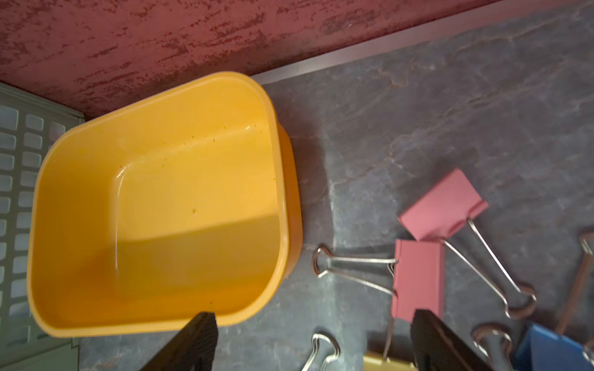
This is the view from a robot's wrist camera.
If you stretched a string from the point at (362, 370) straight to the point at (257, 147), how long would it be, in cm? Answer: Straight-line distance, the point at (362, 370) to the point at (257, 147): 19.7 cm.
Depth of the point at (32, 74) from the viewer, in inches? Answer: The point at (32, 74) appears at a camera distance of 10.3 in.
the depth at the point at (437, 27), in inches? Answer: The distance between the lens and the point at (437, 27) is 7.9 in.
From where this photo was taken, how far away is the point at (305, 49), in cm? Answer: The range from the camera to the point at (305, 49) is 24.4 cm.
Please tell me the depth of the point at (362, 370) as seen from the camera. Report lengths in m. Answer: The z-distance from the camera to the point at (362, 370) is 0.184 m.
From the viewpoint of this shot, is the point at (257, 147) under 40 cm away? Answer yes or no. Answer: Yes.
